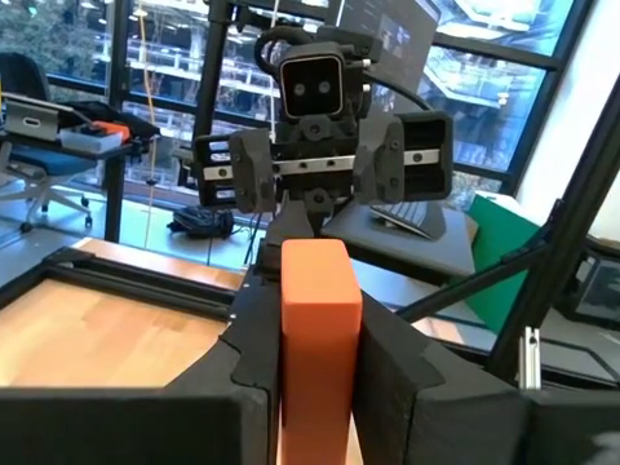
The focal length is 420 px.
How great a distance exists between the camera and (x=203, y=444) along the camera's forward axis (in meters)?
0.035

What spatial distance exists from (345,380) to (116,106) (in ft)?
12.085

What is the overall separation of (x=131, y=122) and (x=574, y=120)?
2836mm

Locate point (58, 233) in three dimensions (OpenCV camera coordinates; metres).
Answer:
(-1.711, 0.004, 2.693)

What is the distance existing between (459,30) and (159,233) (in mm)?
2593

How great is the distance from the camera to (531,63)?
10.283 ft

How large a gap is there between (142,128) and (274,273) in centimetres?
192.9

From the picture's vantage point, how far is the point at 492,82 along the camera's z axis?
3.207m

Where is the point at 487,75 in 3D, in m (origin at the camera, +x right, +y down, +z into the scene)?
(1.297, -1.155, 3.195)

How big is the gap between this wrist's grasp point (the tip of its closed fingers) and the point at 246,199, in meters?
0.207

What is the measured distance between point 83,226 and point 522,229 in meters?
2.891

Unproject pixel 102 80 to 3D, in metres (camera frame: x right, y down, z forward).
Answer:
(-1.667, -1.219, 3.217)

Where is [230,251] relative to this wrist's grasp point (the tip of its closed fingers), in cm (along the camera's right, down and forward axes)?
(-56.1, 11.1, 278.0)

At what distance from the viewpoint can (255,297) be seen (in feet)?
2.187

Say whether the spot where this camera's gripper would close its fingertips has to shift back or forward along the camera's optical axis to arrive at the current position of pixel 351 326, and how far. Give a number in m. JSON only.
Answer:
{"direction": "back", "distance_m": 0.028}

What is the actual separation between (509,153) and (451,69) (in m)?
0.789

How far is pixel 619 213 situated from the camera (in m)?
2.820

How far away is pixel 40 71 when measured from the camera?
2.639 m

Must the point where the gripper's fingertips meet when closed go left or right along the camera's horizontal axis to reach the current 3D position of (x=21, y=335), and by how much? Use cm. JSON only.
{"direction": "left", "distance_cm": 37.1}

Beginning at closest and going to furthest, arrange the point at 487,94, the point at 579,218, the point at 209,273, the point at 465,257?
the point at 579,218 → the point at 209,273 → the point at 465,257 → the point at 487,94

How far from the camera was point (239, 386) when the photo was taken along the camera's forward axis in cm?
5.8

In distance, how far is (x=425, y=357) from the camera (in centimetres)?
7.0

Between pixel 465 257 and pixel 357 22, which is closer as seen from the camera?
pixel 357 22

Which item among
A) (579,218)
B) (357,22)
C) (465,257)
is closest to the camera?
(579,218)

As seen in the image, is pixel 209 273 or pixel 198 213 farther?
pixel 198 213

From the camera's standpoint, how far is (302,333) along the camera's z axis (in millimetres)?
83
